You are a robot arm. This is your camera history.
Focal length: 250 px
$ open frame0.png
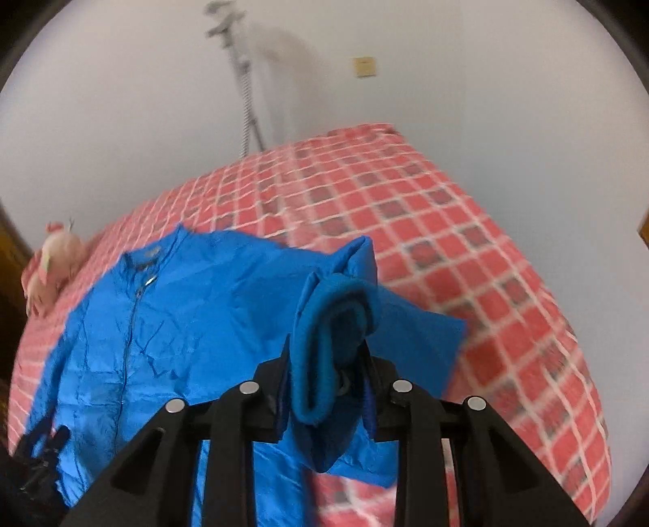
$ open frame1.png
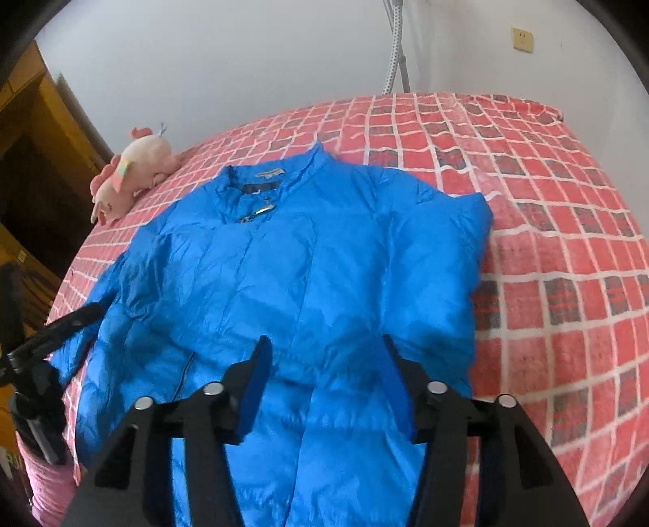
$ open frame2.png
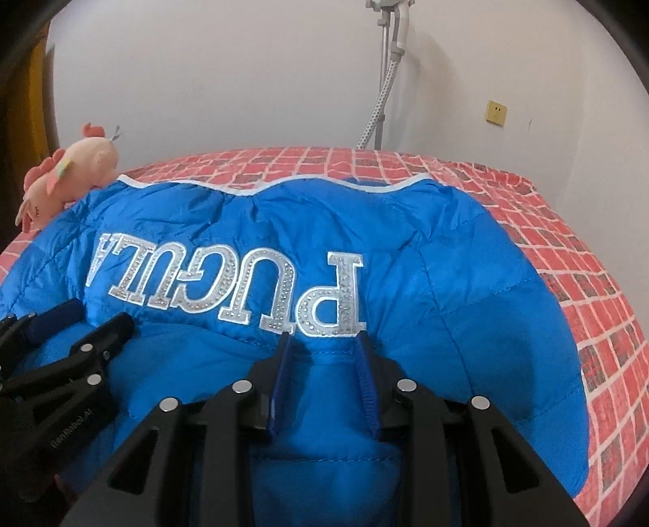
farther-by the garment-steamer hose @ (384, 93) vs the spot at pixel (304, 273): 0.39m
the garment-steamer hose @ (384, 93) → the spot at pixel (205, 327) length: 0.70m
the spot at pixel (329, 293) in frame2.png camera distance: 0.13m
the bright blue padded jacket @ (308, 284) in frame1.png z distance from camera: 0.20m
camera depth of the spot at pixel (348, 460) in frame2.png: 0.07m
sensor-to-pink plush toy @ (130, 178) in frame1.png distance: 0.47m
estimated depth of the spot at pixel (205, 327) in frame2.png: 0.12m
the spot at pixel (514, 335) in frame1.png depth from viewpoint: 0.15m
